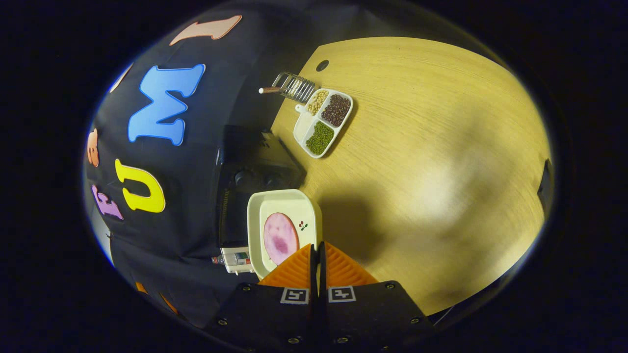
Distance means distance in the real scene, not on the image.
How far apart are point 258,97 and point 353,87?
1.167 ft

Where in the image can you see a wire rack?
(294, 87)

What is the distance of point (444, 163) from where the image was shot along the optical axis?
0.454 ft

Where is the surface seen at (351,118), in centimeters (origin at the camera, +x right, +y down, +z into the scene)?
(6.6, -12.6, 25.8)

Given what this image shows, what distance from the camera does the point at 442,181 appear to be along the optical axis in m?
0.14

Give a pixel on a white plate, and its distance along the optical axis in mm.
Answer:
(284,206), 197 mm

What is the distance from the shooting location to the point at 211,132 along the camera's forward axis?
452mm

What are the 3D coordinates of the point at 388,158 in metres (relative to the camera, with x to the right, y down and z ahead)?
(0.104, -0.035, 0.203)

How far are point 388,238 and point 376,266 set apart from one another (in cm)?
5.9

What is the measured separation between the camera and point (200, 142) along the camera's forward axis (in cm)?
45.4

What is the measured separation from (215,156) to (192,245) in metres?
0.60

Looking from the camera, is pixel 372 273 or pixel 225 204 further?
pixel 225 204

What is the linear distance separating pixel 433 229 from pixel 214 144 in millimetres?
663

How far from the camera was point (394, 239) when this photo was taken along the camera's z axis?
7.18 inches

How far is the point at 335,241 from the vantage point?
26.9 cm

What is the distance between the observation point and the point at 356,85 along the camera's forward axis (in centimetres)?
24.7

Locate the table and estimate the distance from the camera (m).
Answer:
[431,147], 0.152 m

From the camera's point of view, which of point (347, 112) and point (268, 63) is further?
point (268, 63)

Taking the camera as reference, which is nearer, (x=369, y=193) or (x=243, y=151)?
(x=369, y=193)

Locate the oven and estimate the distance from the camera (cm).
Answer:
[250,171], 27.6 cm

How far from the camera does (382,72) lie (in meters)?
0.20
